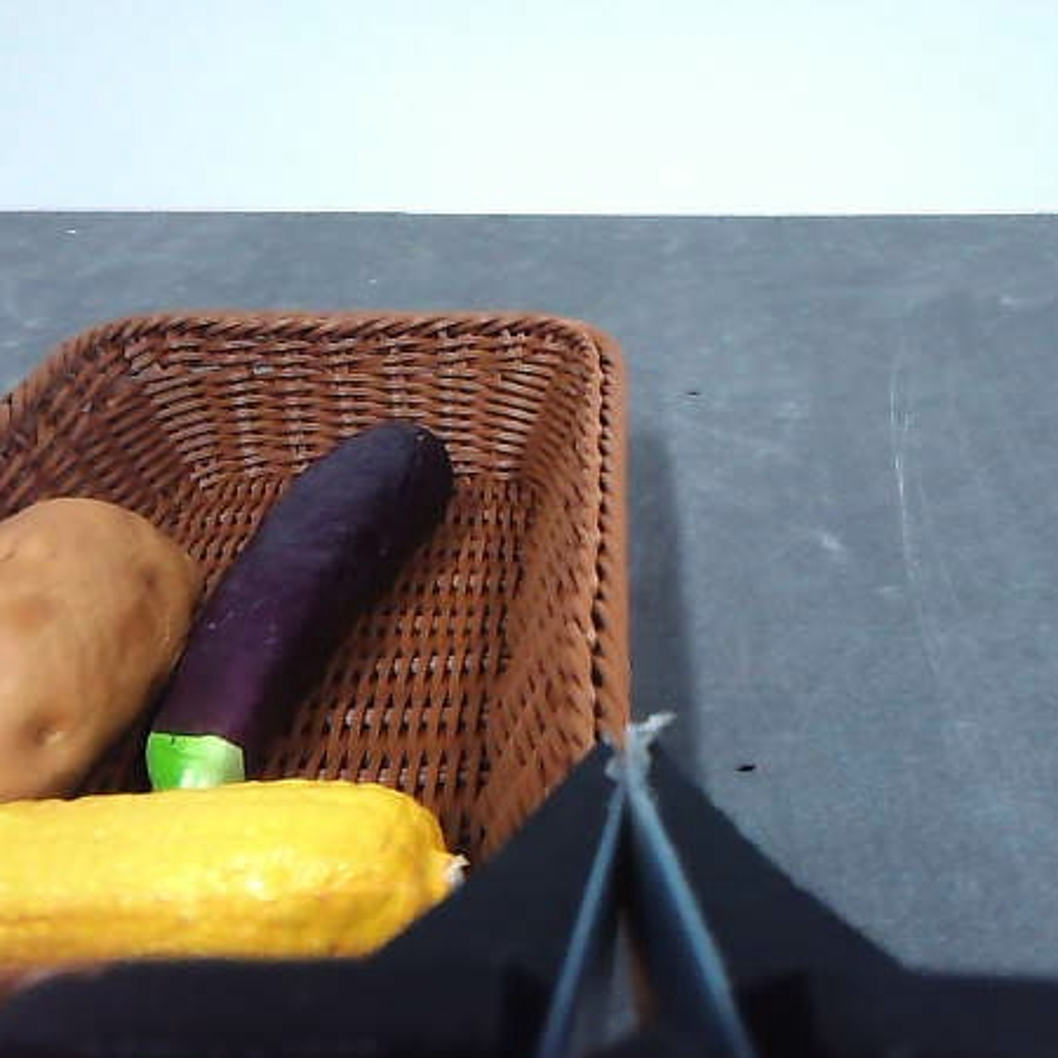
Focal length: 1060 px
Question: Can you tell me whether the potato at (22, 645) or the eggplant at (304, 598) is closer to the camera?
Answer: The potato sits closer.

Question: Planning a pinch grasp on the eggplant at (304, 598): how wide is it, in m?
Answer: 0.038 m, roughly.

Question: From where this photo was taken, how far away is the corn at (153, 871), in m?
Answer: I'd estimate 0.200 m.

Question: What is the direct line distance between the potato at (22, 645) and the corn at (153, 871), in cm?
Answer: It comes to 6.6 cm.

